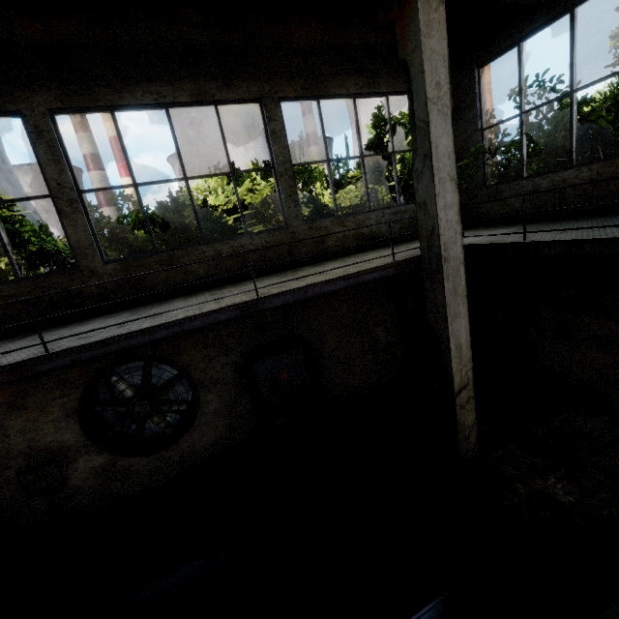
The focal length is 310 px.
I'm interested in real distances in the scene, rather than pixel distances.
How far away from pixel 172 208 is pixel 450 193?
18.9 meters

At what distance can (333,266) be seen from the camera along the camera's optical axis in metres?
6.20

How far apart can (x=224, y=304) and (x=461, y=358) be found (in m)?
4.11

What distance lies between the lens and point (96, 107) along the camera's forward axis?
5441 millimetres

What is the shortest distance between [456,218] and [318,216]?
819cm

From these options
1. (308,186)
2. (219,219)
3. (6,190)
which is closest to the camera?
(219,219)

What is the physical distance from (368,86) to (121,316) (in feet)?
23.8

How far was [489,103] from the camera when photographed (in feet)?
187

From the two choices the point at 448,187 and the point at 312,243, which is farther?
the point at 312,243

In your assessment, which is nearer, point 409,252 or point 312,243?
point 409,252

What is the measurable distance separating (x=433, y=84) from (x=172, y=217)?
1860 cm

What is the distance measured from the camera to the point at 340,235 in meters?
7.48

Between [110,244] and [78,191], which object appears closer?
[78,191]

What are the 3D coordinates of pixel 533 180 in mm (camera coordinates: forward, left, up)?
(6520, -4716, 2720)

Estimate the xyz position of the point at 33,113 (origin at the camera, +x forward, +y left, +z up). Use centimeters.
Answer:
(510, 455, 323)

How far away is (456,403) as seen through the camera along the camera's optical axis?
5.55 m

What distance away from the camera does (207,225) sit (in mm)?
13359

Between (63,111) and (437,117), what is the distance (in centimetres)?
614

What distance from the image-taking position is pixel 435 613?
2.50 meters

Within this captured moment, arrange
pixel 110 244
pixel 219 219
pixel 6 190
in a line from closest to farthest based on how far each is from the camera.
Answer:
1. pixel 219 219
2. pixel 110 244
3. pixel 6 190

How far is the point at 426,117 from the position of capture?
4.46 metres

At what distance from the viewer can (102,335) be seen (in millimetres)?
4027

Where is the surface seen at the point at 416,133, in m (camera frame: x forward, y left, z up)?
(4.71, -1.63, 2.67)
